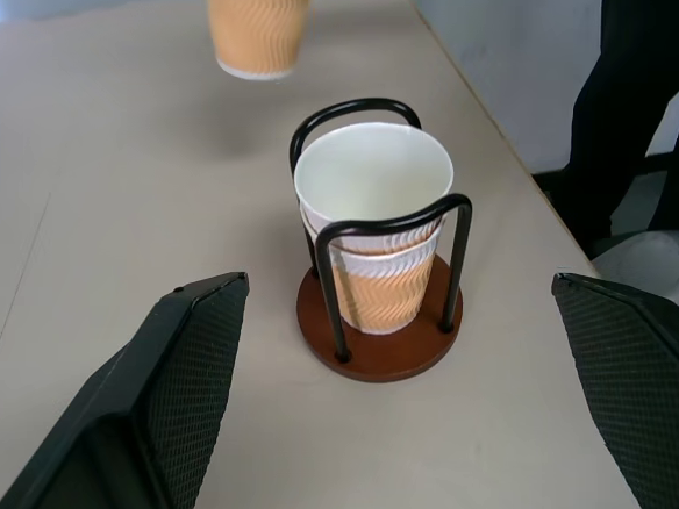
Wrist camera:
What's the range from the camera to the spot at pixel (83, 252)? 357 mm.
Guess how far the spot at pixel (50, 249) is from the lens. 363 mm.
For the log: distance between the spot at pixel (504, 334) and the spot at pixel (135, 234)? 281 mm.
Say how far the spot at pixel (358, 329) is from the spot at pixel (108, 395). 215 mm.
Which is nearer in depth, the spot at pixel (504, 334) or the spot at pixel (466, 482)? The spot at pixel (466, 482).
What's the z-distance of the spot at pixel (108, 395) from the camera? 61 mm.
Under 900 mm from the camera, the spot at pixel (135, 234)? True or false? True.
